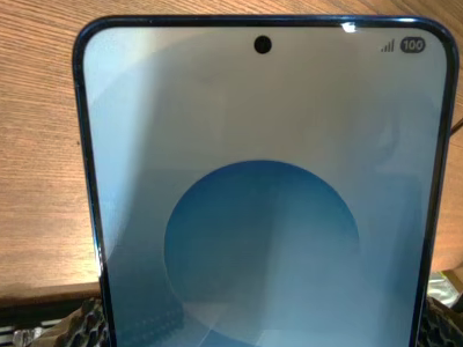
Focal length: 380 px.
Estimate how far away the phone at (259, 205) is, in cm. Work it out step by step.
Real size: about 7.4 cm
Edge pixels: (90, 205), (438, 205)
Apparent size = 438 - 90 = 348 px
Distance from the camera = focal length * real size / apparent size = 380 * 7.4 / 348 = 8.1 cm
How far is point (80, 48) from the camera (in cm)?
7.1
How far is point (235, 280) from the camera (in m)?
0.085
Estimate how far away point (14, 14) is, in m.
0.178
